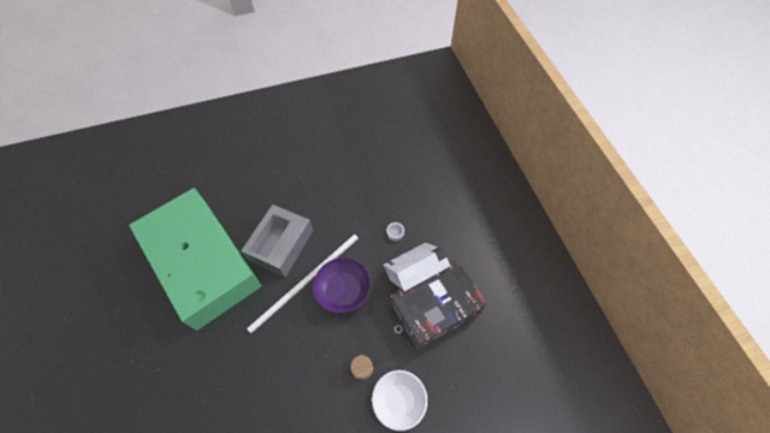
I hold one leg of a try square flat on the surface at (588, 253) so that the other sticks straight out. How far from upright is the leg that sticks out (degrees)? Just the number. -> 90
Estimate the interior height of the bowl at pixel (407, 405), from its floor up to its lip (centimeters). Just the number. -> 1.9
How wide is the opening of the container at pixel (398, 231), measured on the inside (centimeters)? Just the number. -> 2.6
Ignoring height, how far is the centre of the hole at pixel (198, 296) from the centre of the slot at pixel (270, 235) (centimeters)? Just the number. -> 15.0
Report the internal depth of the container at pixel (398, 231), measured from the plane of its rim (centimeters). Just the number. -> 1.0
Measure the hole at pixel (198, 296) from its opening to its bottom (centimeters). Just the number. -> 0.5
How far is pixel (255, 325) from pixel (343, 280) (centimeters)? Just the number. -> 16.4
